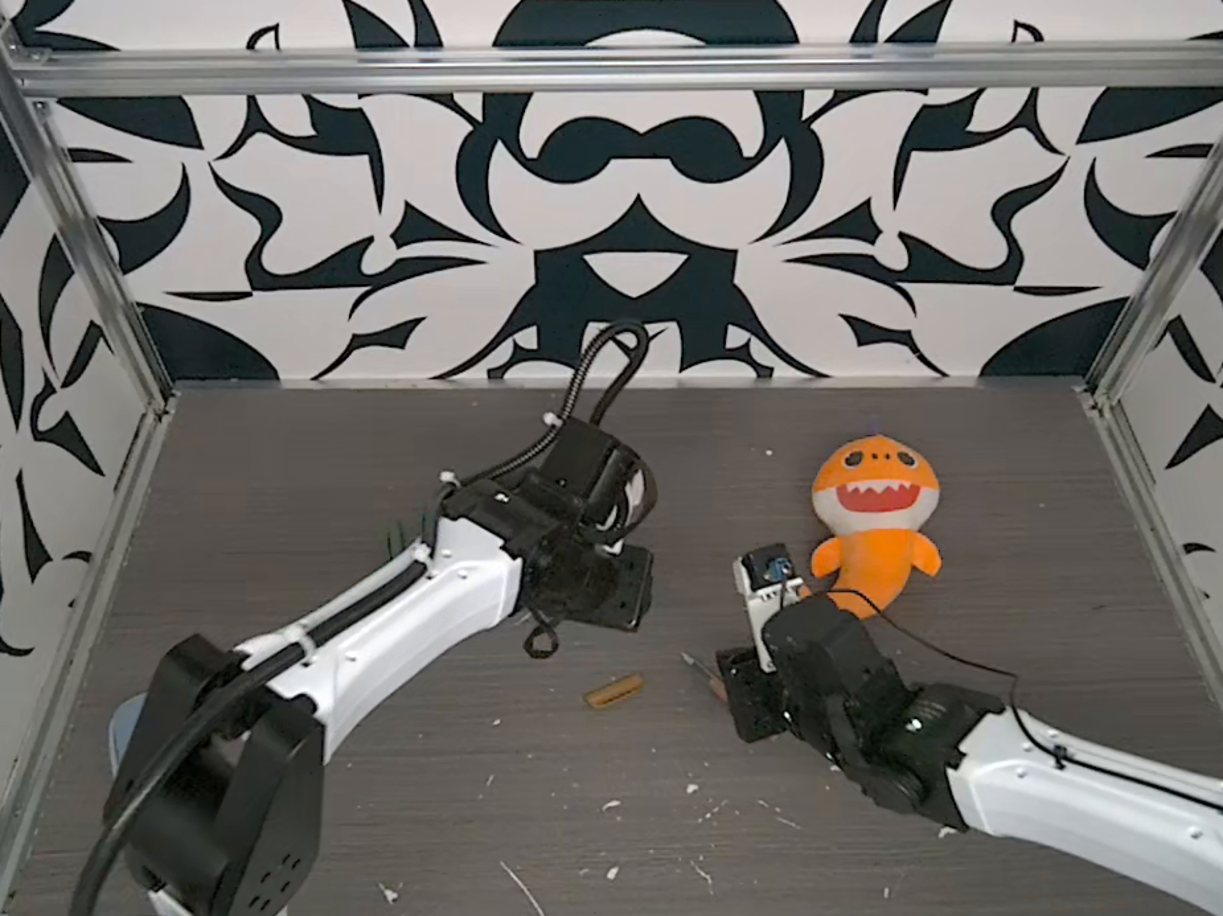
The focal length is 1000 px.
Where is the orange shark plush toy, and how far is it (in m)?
(873, 495), 1.030 m
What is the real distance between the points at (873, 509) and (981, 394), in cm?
38.6
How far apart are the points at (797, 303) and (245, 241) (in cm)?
65.0
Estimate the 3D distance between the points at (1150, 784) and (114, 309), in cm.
113.8
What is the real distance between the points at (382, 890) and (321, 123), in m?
0.747
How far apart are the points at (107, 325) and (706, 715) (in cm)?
83.1
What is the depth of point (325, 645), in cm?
51.7
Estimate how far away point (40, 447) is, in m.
1.058
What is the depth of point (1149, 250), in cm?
115.9
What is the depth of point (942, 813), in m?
0.615
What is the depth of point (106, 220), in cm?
112.0
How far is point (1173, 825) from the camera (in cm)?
49.8
